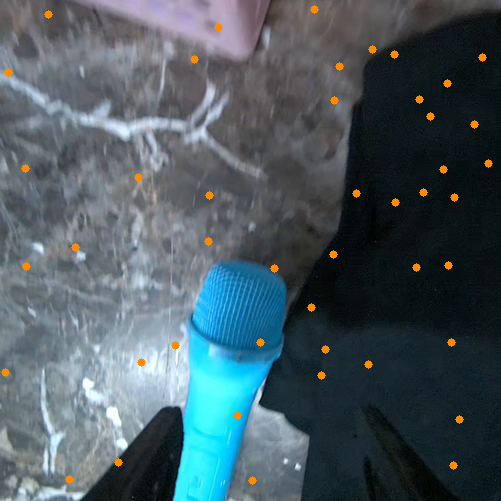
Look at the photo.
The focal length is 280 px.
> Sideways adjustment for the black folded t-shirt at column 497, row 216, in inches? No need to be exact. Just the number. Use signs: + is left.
-4
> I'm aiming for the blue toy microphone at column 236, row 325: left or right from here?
left
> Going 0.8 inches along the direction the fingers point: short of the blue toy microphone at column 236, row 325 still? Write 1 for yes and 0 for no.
1
